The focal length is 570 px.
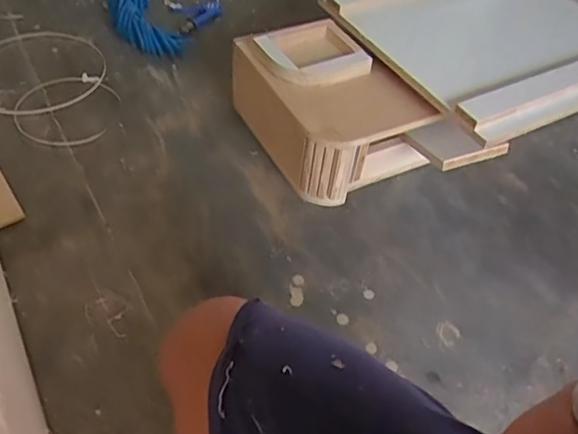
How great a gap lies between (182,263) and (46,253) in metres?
0.23

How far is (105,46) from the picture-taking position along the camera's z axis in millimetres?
1368

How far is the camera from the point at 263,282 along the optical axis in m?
0.93

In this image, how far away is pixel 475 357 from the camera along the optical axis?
87.1 centimetres

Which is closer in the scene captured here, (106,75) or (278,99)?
(278,99)

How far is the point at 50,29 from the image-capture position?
1402 mm

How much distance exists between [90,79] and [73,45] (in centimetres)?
14.4

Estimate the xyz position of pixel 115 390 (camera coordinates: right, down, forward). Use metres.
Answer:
(-0.241, 0.241, 0.794)

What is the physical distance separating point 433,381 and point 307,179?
1.332 feet

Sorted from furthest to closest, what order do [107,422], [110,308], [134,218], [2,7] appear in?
1. [2,7]
2. [134,218]
3. [110,308]
4. [107,422]

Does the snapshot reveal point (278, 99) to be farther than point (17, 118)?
No

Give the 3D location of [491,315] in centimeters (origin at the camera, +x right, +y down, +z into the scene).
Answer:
(32.3, 15.6, 90.7)

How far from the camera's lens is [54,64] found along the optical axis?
4.301ft

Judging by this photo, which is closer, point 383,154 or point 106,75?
point 383,154

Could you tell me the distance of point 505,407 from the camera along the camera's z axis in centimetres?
80.8

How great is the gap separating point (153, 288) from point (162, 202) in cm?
19.2

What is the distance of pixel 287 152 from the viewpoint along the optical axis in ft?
3.47

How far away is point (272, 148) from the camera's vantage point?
1122 millimetres

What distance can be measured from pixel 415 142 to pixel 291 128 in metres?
0.22

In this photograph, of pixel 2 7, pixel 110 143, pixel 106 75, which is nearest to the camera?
pixel 110 143

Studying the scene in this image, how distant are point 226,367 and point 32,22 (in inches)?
50.64

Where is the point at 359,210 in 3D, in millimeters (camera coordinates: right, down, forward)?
(135, -13, 1085)

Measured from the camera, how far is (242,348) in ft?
1.56
